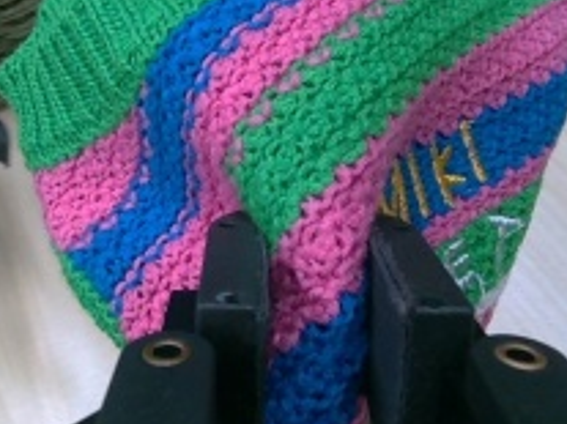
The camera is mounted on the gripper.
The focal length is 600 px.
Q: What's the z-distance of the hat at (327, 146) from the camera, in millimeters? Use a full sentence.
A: The distance between the lens and the hat at (327, 146) is 92 millimeters.
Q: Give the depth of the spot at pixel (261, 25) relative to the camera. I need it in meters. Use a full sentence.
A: In camera coordinates, the spot at pixel (261, 25) has a depth of 0.099 meters.
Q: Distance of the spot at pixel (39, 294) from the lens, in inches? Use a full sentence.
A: The distance between the lens and the spot at pixel (39, 294) is 11.5 inches.
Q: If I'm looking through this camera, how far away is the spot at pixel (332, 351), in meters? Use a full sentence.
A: From where the picture was taken, the spot at pixel (332, 351) is about 0.086 meters away.
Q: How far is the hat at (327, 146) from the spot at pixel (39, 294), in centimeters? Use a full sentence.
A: The estimated distance from the spot at pixel (39, 294) to the hat at (327, 146) is 24.3 centimeters.
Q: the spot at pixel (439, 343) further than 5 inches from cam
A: No.
